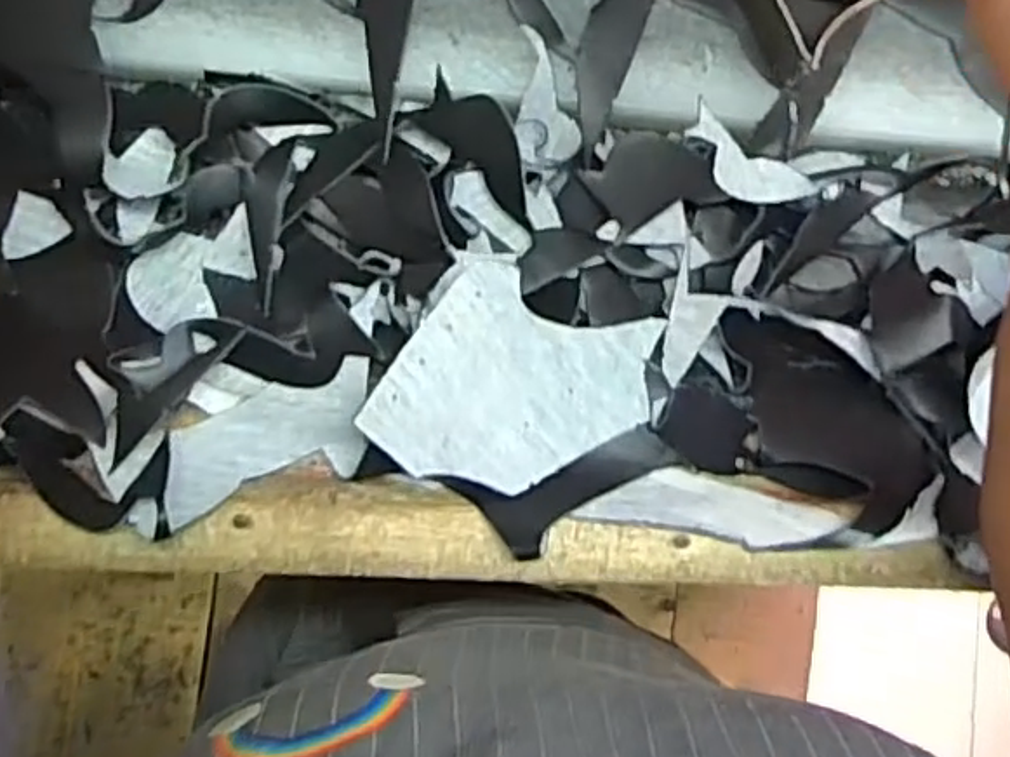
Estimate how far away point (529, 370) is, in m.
0.453
